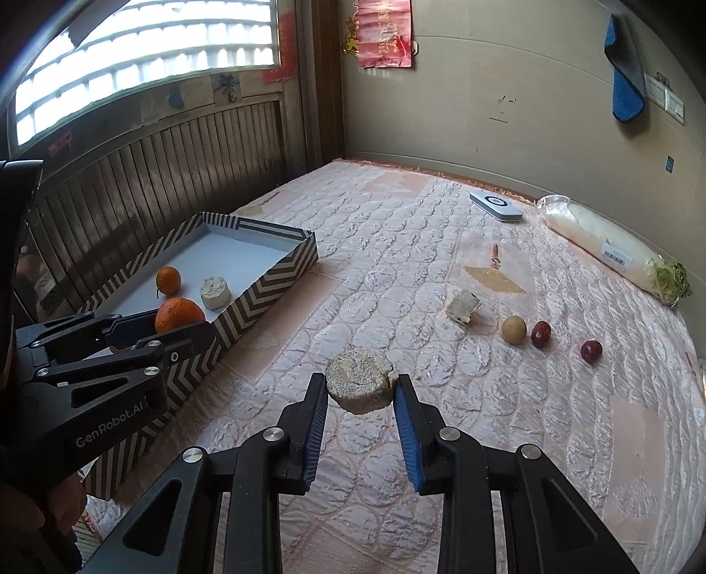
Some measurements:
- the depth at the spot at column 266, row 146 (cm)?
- 56.0 centimetres
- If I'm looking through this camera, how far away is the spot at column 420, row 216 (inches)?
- 14.8 inches
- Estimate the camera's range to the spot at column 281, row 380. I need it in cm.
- 19.5 centimetres
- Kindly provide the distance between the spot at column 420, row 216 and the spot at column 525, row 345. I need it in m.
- 0.248 metres
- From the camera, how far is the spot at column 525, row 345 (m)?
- 0.208 metres
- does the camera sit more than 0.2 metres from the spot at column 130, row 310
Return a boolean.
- true
